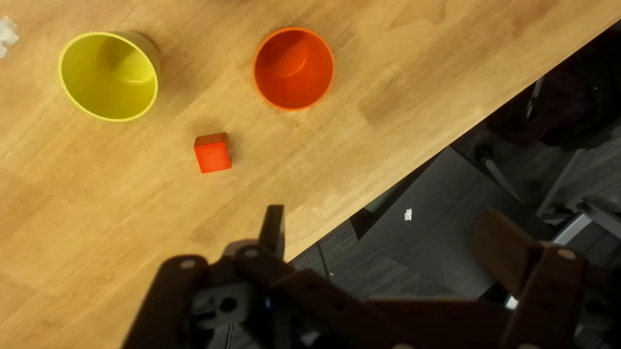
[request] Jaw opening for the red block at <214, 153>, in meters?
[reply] The true width of the red block at <214, 153> is 0.038 m.
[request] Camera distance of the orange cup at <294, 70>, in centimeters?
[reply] The orange cup at <294, 70> has a depth from the camera of 41.2 cm.
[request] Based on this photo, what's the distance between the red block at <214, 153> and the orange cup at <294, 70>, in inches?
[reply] The real-world distance between the red block at <214, 153> and the orange cup at <294, 70> is approximately 5.3 in.
